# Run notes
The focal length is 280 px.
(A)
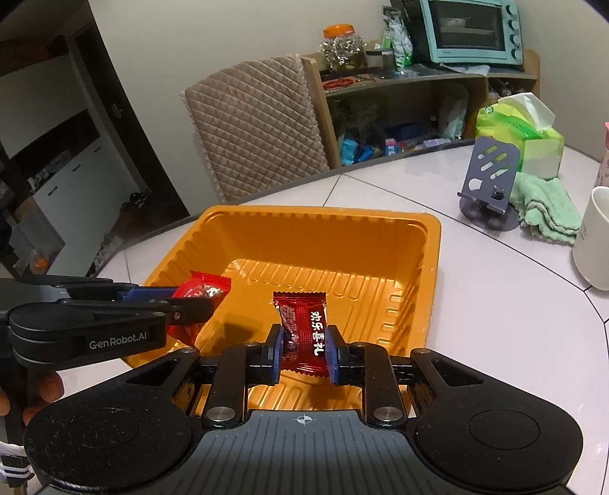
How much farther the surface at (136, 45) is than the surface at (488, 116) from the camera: 41.6 centimeters.
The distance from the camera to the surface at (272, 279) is 32.1 centimeters.
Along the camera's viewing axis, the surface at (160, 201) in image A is 248.9 centimeters out.
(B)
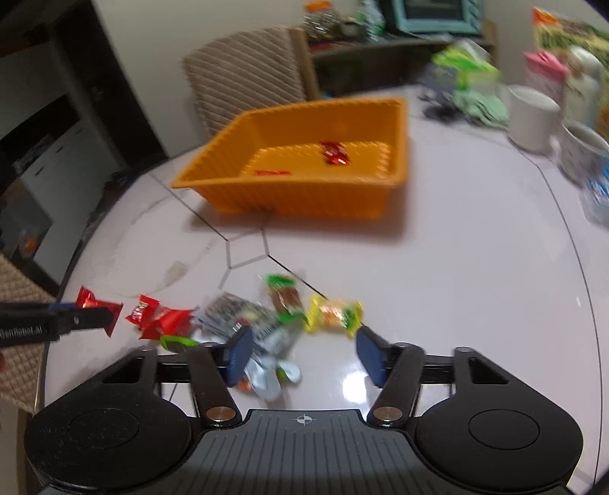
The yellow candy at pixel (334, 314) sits 22.3 centimeters from the camera.
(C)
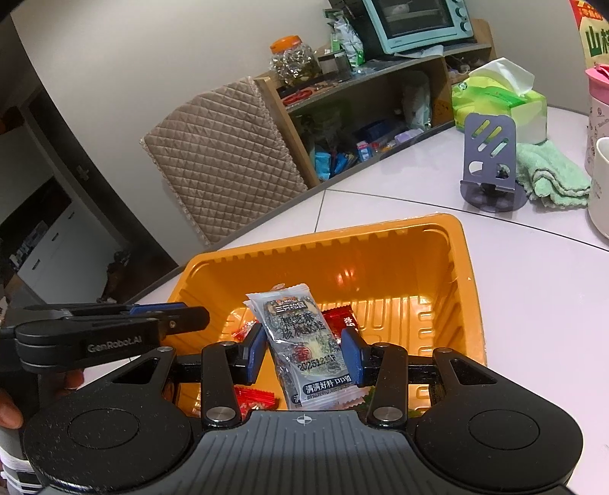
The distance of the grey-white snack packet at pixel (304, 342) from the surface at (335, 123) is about 115.9 centimeters.
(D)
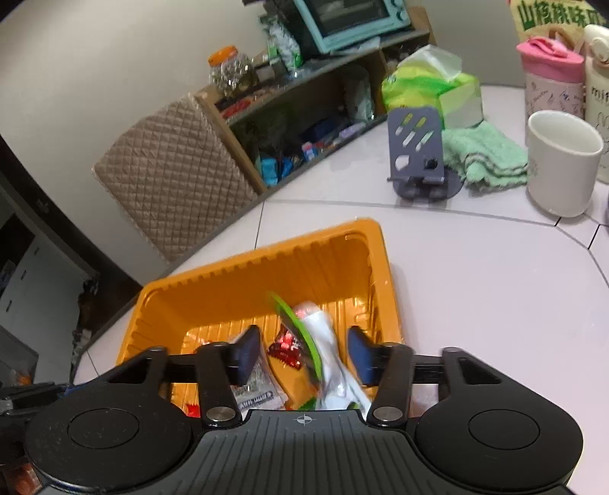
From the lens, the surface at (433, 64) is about 28.7 centimeters away.
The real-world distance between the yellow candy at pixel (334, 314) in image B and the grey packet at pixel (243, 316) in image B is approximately 7.3 centimeters.
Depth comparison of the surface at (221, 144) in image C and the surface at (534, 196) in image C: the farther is the surface at (221, 144) in image C.
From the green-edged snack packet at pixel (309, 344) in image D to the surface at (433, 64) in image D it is 38.0 centimeters.
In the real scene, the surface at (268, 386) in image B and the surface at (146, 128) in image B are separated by 306.8 centimeters, point to point.
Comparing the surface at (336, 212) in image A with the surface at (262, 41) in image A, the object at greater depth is the surface at (262, 41) in image A.
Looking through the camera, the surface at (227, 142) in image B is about 39.4 centimeters away.
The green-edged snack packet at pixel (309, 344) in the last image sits 20.6 centimeters from the camera.
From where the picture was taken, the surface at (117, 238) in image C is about 262.5 centimeters away.
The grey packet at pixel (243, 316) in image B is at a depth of 22.5 centimeters.
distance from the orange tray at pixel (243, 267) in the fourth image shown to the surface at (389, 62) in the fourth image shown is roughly 98.3 centimeters
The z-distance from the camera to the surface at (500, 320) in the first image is 21.2 centimeters.
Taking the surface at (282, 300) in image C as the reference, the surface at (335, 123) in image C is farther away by 94.4 centimeters.
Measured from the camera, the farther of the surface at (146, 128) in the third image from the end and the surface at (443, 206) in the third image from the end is the surface at (146, 128) in the third image from the end.
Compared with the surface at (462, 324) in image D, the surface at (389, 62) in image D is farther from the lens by 60.8 centimeters.
